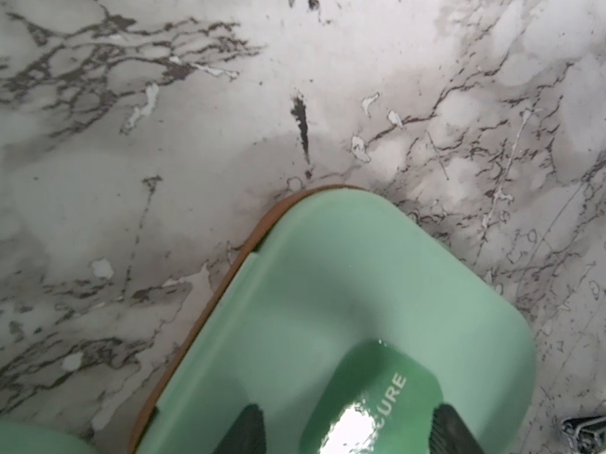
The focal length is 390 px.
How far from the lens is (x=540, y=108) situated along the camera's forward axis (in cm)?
14.8

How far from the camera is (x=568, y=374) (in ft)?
0.54

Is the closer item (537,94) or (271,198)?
(271,198)

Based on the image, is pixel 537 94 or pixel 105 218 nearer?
pixel 105 218

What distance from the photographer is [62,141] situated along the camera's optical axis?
0.324 ft

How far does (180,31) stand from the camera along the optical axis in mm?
104

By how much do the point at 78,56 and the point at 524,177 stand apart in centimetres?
15.2

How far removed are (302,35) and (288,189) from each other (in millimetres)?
43

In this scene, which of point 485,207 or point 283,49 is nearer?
point 283,49

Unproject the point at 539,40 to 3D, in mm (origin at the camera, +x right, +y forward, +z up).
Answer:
(96, 146, 70)

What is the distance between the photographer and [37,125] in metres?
0.10

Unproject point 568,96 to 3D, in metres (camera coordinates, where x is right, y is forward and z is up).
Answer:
(0.112, 0.153, 0.051)

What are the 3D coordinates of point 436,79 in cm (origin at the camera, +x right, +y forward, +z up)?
(4.7, 13.1, 4.8)

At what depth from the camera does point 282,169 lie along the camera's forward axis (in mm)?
115

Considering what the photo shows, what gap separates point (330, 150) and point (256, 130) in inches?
0.91

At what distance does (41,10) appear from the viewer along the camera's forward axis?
0.10 m

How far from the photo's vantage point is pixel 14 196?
9.7 cm

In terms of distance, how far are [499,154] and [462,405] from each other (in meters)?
0.09

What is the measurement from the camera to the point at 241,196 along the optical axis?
0.11 metres

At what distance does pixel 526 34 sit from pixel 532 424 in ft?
0.48
